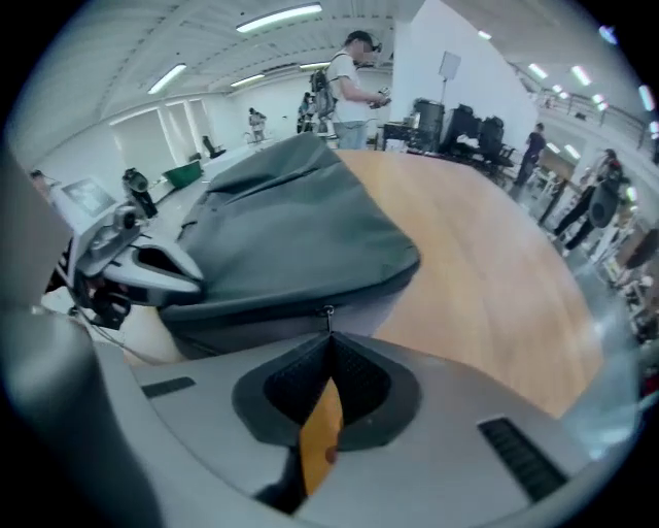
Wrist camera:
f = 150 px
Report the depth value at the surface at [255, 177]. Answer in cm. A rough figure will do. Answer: 26
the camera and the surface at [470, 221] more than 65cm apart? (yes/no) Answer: No
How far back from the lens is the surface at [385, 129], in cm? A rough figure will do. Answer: 124
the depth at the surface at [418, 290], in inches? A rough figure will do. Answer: 7
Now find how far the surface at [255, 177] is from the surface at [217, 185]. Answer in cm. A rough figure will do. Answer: 9
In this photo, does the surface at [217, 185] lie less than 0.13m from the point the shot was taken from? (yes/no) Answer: No
